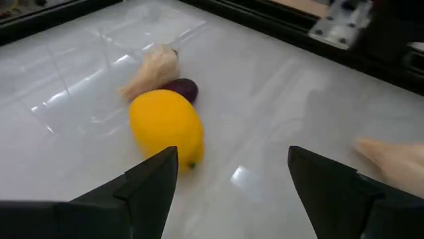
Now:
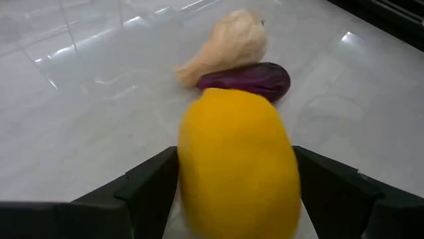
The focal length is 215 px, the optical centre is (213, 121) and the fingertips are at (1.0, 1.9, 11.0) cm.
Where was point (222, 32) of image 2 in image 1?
[146, 61]
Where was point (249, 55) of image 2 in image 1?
[166, 74]
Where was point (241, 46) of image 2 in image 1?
[158, 68]
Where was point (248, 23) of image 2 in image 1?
[161, 53]
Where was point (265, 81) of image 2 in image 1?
[178, 90]
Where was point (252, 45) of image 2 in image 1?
[166, 67]
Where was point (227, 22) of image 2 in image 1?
[148, 54]
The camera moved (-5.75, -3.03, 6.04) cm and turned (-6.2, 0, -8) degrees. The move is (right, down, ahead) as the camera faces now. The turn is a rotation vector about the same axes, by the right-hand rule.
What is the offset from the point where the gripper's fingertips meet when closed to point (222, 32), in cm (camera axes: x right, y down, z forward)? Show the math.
In image 1: (146, 61)
Lens distortion: small
With the camera's turn undone = (146, 61) rotated by (6.2, 0, 8) degrees = (154, 26)
Parallax in x = 154 − 222 = -68 px
Pixels from centre = 154 − 213 = -59 px
Depth = (focal length × move right − pixels from centre × move ahead) / parallax = (215 × (-5.75) − (-59) × 6.04) / (-68) = (-1236.25 − (-356.36)) / (-68) = -879.89 / (-68) = 12.9 cm
Right of the camera = (x − centre x) × depth / focal length = (222 − 213) × 12.9 / 215 = 0.5 cm
Down from the camera = (y − centre y) × depth / focal length = (32 − 121) × 12.9 / 215 = -5.3 cm
Offset = (right, down, depth) − fingertips = (0.5, -5.3, 12.9) − (1.0, 1.9, 11.0) = (-0.5, -7.2, 1.9) cm
Between the fingers? no
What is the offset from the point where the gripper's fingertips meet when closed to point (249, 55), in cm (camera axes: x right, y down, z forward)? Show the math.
In image 1: (166, 74)
Lens distortion: small
With the camera's turn undone = (166, 74) rotated by (6.2, 0, 8) degrees = (173, 43)
Parallax in x = 173 − 249 = -76 px
Pixels from centre = 173 − 213 = -40 px
Depth = (focal length × move right − pixels from centre × move ahead) / parallax = (215 × (-5.75) − (-40) × 6.04) / (-76) = (-1236.25 − (-241.6)) / (-76) = -994.65 / (-76) = 13.1 cm
Right of the camera = (x − centre x) × depth / focal length = (249 − 213) × 13.1 / 215 = 2.2 cm
Down from the camera = (y − centre y) × depth / focal length = (55 − 121) × 13.1 / 215 = -4.0 cm
Offset = (right, down, depth) − fingertips = (2.2, -4.0, 13.1) − (1.0, 1.9, 11.0) = (1.2, -5.9, 2.1) cm
Between the fingers? no
